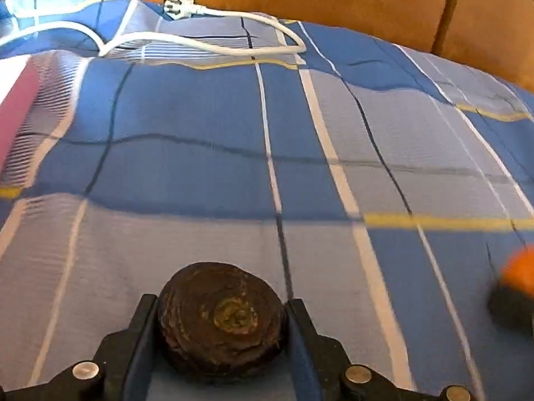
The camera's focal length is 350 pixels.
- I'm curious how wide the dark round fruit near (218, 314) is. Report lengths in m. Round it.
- 0.04 m
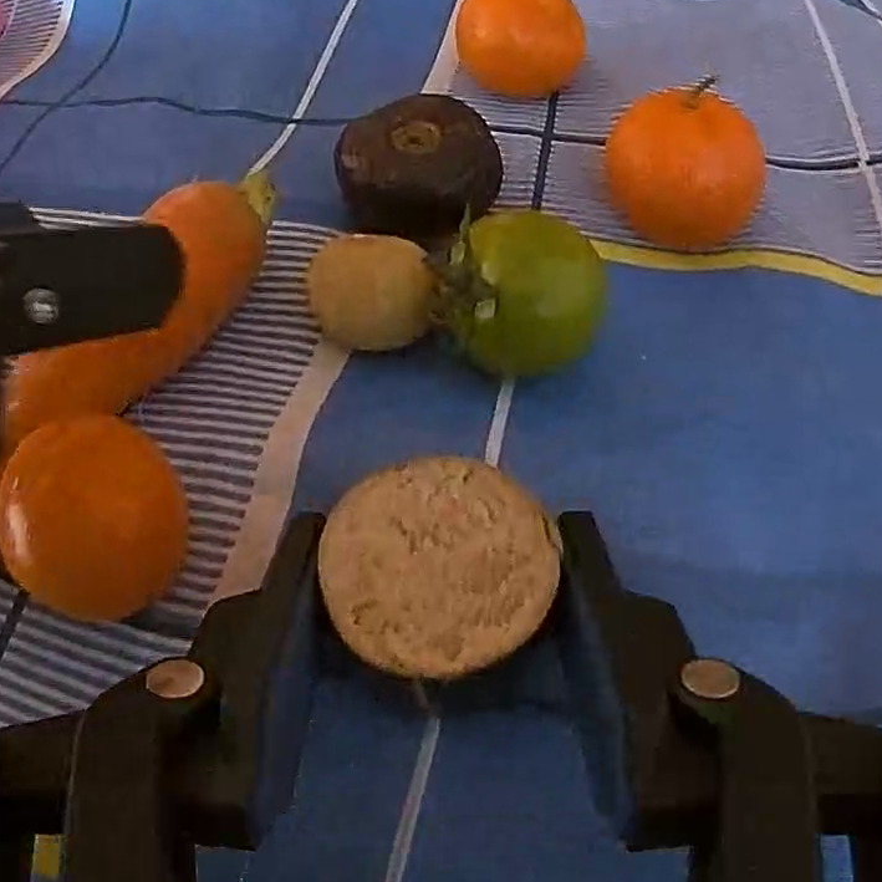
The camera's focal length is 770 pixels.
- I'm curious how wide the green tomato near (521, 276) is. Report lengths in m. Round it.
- 0.03 m
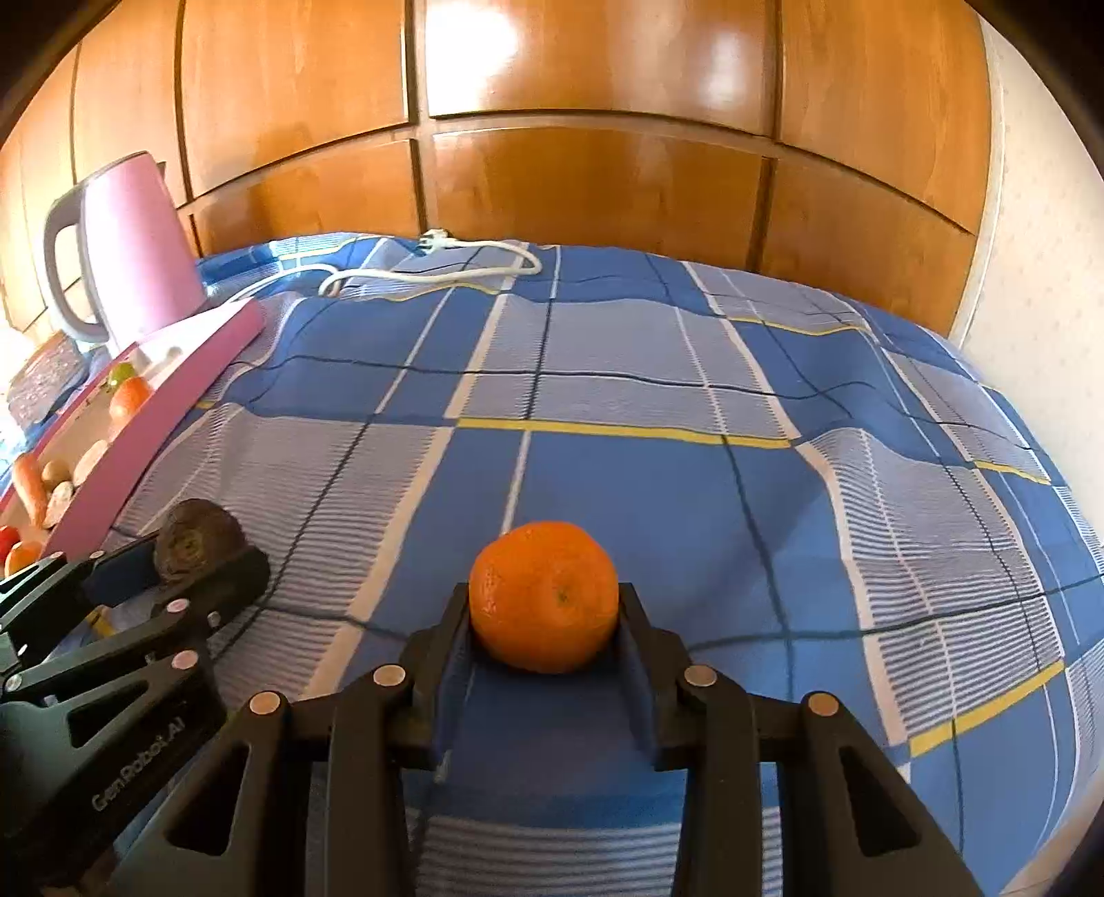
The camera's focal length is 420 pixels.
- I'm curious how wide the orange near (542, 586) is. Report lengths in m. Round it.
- 0.04 m
